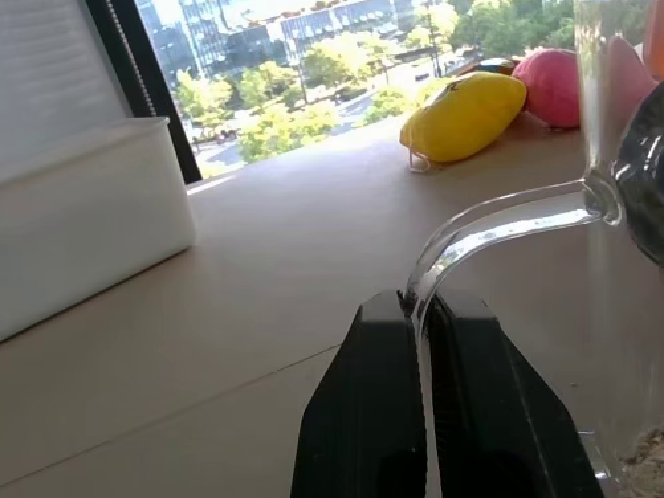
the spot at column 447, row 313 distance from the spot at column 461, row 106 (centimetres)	38.4
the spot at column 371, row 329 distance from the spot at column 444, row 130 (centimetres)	37.9
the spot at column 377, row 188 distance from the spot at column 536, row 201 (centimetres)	36.0
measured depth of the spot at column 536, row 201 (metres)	0.092
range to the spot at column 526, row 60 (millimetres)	458
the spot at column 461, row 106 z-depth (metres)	0.430
